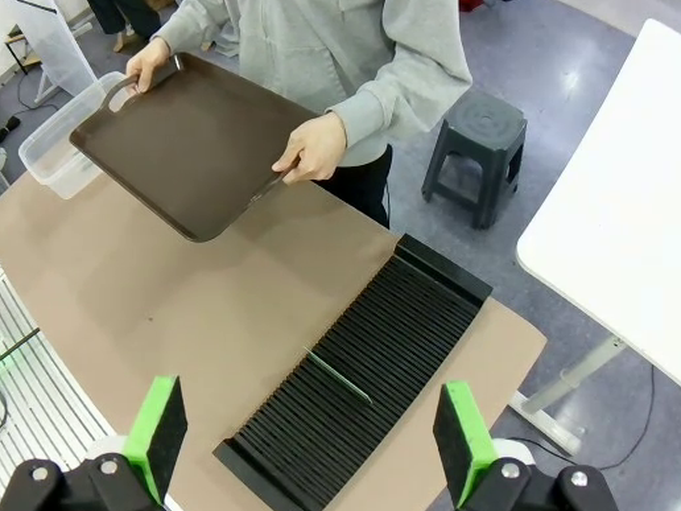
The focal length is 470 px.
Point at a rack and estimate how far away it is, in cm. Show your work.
Position in the image: (396, 326)
Edge pixels: (317, 342), (401, 416)
Size in pixels = √((401 − 317)² + (416 − 342)²) = 112 px
Physical size ≈ 17.7 cm
Depth = focal length × physical size ÷ size in pixels = 470 × 17.7 ÷ 112 = 74.3 cm
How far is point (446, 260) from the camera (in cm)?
76.2
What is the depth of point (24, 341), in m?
0.960
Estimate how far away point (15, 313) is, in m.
1.044
